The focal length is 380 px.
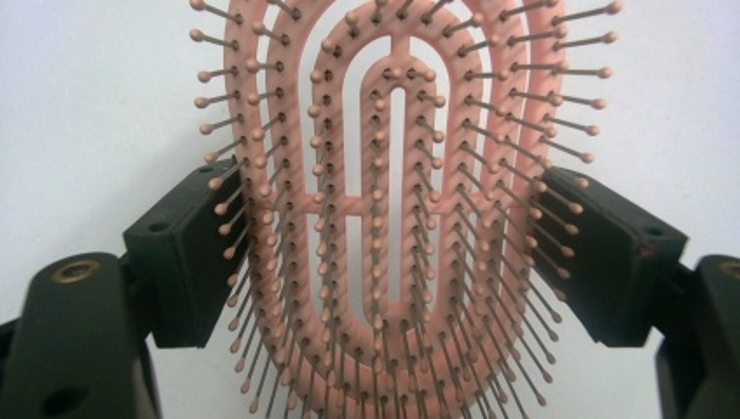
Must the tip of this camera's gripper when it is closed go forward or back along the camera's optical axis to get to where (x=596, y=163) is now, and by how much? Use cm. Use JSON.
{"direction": "forward", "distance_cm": 7.1}

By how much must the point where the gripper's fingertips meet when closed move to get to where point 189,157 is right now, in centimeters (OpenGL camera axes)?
(-8.6, 1.9, -6.1)

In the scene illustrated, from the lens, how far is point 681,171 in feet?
0.59

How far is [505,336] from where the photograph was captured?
0.310 feet

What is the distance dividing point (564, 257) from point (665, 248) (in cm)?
2.0

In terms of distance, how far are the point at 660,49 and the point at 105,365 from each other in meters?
0.25

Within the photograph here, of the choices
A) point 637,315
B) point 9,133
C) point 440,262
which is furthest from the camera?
point 9,133

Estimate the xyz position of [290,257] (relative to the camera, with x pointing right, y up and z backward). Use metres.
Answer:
(-0.019, -0.011, -0.090)

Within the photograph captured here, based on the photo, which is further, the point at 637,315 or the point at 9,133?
the point at 9,133

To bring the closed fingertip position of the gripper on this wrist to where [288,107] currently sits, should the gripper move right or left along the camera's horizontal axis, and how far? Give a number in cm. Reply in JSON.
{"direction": "left", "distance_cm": 2.2}

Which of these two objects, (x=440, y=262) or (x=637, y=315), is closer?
(x=637, y=315)

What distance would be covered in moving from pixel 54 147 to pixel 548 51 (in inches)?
7.73

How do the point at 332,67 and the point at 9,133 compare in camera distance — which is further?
the point at 9,133

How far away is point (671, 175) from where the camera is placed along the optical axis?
0.18 meters

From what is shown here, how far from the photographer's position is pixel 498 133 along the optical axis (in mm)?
82

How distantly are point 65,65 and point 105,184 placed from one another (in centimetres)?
5.9

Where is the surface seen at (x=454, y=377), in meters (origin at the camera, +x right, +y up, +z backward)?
(0.022, -0.044, -0.098)

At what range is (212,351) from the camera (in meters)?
0.16

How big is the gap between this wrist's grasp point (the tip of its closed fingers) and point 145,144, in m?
0.12

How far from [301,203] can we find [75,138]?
143 millimetres

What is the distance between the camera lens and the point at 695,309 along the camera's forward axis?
63mm

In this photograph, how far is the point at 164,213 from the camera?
0.07 metres

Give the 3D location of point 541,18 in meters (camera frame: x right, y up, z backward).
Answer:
(0.034, 0.038, -0.074)

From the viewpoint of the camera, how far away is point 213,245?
79 mm

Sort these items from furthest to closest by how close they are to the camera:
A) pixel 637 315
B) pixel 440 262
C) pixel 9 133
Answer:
pixel 9 133 > pixel 440 262 > pixel 637 315

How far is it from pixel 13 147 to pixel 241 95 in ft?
0.51

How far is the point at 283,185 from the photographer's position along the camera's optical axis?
0.09m
